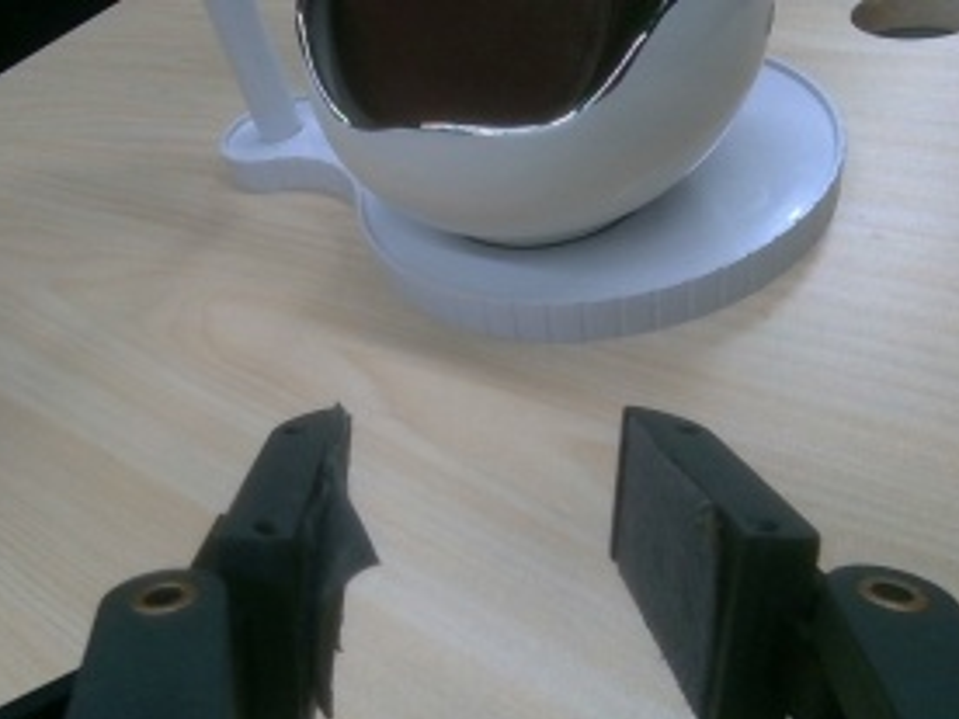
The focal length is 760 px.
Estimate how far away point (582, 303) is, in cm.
22.2
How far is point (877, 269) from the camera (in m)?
0.221
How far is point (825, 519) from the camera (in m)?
0.173
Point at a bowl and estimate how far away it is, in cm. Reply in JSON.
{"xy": [515, 112], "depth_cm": 18.7}
